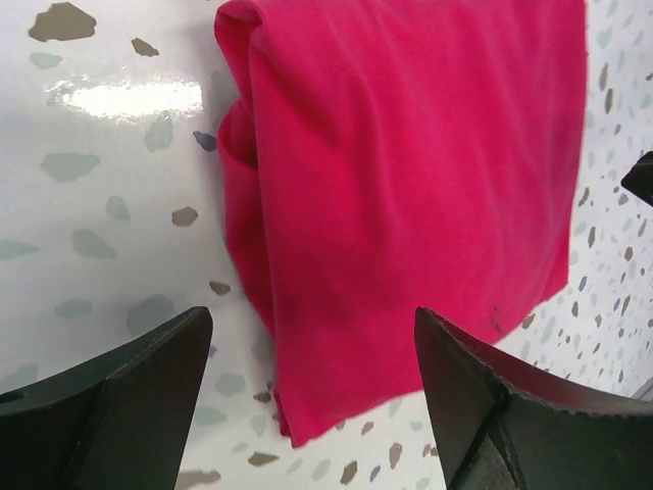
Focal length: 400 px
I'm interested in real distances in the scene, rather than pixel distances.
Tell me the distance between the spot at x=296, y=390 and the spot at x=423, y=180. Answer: 4.5 in
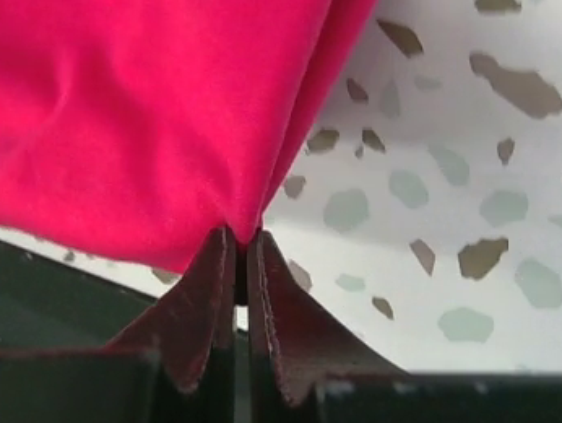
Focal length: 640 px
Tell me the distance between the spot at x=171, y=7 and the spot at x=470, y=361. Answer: 6.5 in
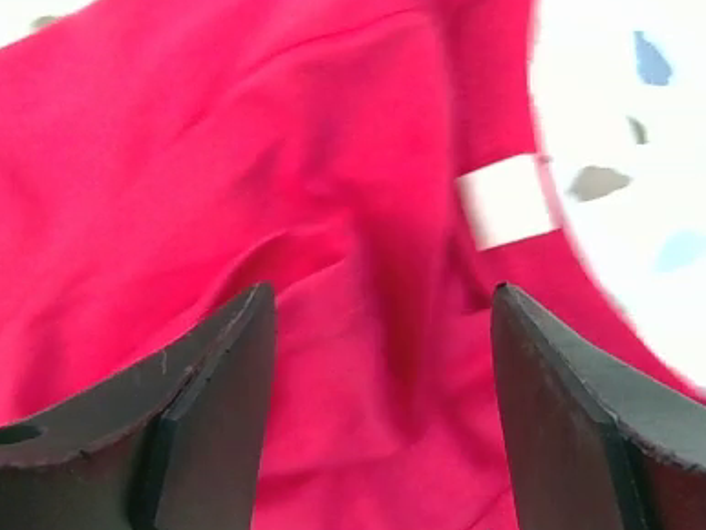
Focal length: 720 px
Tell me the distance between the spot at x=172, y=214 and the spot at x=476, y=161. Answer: 3.9 in
